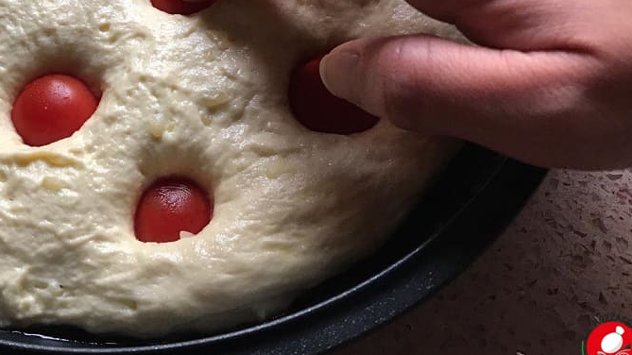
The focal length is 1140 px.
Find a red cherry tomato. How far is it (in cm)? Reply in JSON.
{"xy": [323, 104], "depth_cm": 35.4}
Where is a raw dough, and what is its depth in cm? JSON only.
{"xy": [104, 39], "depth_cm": 36.6}
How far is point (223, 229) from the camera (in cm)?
33.2
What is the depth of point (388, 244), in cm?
34.8
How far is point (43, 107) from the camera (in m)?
0.357
